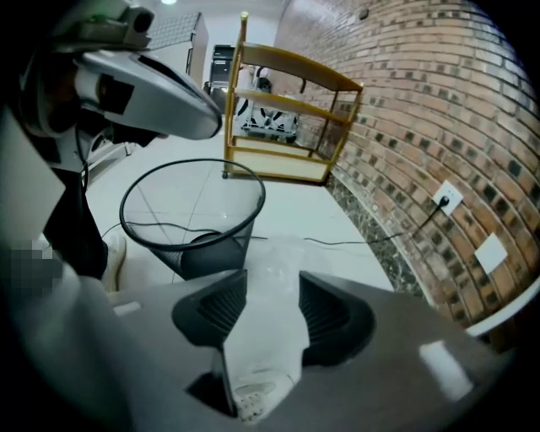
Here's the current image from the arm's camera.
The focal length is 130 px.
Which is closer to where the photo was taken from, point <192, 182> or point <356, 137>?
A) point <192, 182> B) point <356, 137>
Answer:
A) point <192, 182>
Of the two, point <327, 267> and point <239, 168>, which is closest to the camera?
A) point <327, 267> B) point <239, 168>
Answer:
B) point <239, 168>
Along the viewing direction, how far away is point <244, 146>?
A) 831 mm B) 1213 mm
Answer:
A) 831 mm
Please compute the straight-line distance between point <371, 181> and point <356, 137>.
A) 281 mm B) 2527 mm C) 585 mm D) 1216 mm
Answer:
A) 281 mm
